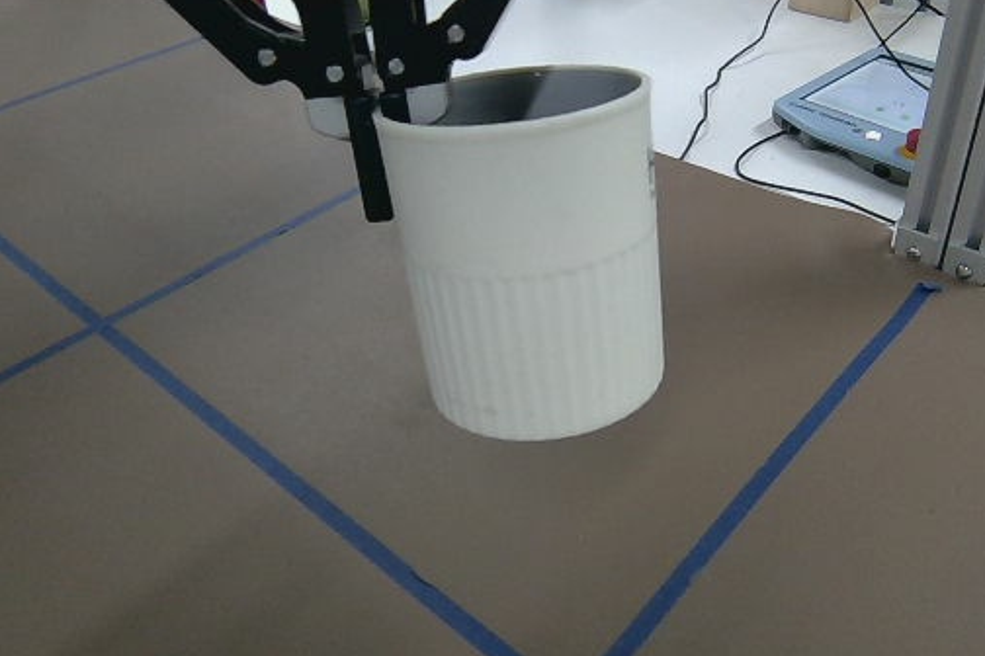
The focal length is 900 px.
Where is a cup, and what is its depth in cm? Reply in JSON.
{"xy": [524, 196], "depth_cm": 28.2}
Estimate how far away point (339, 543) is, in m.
0.44
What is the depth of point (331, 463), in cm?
47.8
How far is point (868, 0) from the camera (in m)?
1.22
